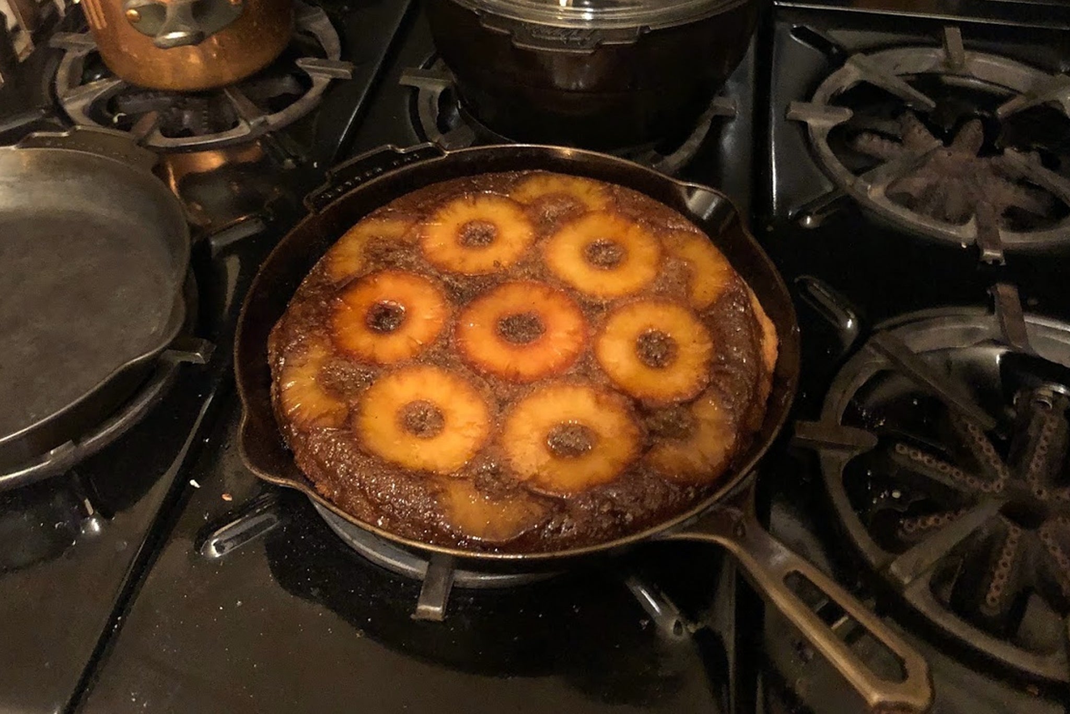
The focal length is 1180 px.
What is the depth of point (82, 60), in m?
0.912
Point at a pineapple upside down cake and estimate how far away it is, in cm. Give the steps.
Location: (521, 364)
Endpoints: (273, 377), (774, 351)
Apparent size = √((774 - 273)² + (377 - 351)²) = 502 px
Physical size ≈ 29.5 cm
Depth = focal length × physical size / apparent size = 1180 × 29.5 / 502 = 69.3 cm
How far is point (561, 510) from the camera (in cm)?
63.6
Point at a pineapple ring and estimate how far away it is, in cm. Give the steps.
Location: (569, 438)
Endpoints: (502, 443), (639, 433)
Apparent size = √((639 - 502)² + (443 - 433)²) = 137 px
Physical size ≈ 7.7 cm
Depth = focal length × physical size / apparent size = 1180 × 7.7 / 137 = 66.3 cm
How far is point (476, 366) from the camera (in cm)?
69.2
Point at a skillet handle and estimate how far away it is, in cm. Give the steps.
Location: (93, 145)
Endpoints: (23, 137), (155, 154)
Apparent size = √((155 - 23)² + (154 - 137)²) = 133 px
Physical size ≈ 9.0 cm
Depth = focal length × physical size / apparent size = 1180 × 9.0 / 133 = 79.8 cm
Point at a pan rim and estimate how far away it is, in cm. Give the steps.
Location: (581, 550)
Endpoints: (239, 388), (795, 366)
Apparent size = √((795 - 239)² + (388 - 366)²) = 556 px
Physical size ≈ 28.1 cm
Depth = focal length × physical size / apparent size = 1180 × 28.1 / 556 = 59.6 cm
